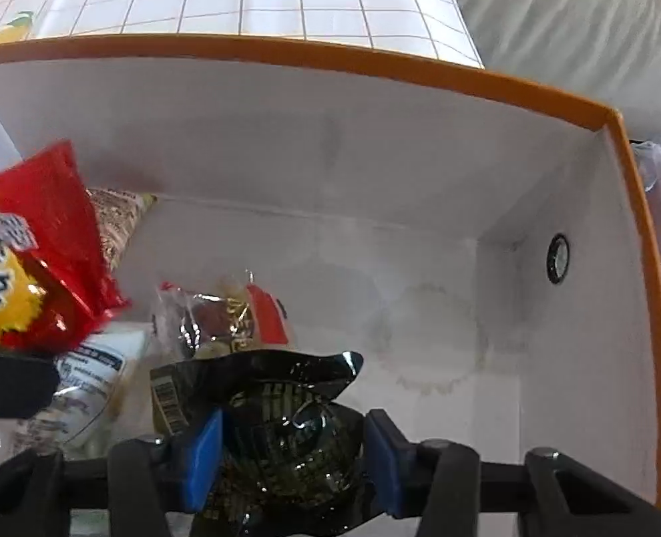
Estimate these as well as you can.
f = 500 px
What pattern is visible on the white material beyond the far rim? A grid of thin lines
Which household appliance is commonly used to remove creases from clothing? An iron
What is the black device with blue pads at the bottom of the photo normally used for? It is normally used for grasping and holding objects.
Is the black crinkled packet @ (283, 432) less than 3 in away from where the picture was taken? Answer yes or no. No
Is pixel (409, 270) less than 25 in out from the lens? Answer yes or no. Yes
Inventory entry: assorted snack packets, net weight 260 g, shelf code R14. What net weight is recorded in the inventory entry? 260 g
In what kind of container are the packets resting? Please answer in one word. Box
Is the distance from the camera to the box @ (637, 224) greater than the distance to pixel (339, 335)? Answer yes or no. No
